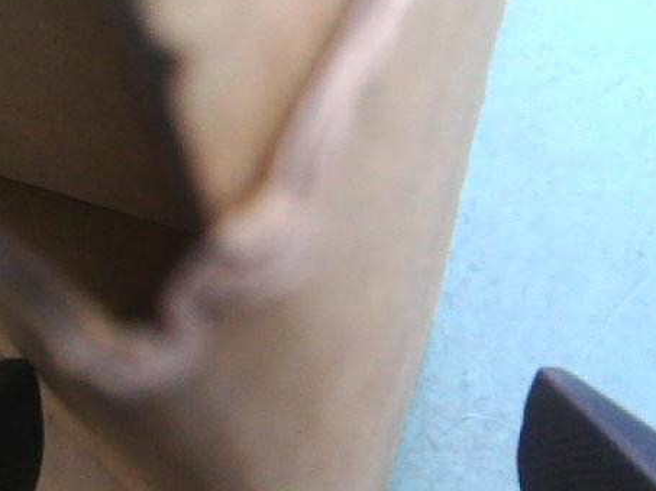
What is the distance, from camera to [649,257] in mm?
237

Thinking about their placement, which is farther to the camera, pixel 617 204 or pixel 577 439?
pixel 617 204

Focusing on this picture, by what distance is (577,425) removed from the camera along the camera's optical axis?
0.349 ft

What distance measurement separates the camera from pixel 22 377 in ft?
0.358

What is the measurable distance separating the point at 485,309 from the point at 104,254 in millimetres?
124

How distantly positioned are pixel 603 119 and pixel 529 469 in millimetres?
177

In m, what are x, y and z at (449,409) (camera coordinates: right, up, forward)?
(0.035, -0.047, 0.211)

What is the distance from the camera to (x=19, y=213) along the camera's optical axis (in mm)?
240

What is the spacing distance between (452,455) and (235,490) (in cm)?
6.1

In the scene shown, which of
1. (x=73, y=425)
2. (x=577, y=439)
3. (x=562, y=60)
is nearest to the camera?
(x=577, y=439)

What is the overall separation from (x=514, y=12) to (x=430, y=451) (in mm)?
180

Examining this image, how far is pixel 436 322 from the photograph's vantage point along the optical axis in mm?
225

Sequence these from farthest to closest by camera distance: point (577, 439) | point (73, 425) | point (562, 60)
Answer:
point (562, 60)
point (73, 425)
point (577, 439)

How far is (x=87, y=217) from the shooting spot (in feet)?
0.788

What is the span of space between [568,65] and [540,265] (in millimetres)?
89

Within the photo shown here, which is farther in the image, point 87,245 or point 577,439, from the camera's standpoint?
point 87,245

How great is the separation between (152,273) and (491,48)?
154mm

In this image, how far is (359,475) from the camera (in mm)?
200

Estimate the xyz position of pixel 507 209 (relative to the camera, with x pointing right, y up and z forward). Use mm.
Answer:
(60, 12, 245)

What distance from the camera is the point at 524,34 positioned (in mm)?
285

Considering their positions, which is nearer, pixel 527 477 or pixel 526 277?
pixel 527 477

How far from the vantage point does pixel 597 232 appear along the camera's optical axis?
241 mm

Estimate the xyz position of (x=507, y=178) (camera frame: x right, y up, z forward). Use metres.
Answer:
(0.061, 0.023, 0.252)
